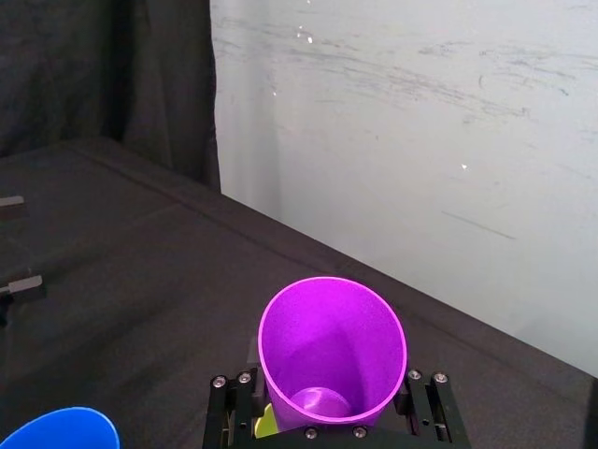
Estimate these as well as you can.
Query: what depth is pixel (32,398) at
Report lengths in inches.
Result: Roughly 11.3 inches from the viewpoint.
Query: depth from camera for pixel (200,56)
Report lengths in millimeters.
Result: About 689 millimeters.
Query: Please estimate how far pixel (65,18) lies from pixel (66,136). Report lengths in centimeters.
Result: Approximately 20.0 centimeters.
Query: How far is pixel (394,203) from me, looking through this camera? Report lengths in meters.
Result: 0.686 meters from the camera.
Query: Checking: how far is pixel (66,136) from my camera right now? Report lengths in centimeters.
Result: 68.7 centimeters from the camera.
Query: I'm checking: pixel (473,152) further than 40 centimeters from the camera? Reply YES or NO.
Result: YES
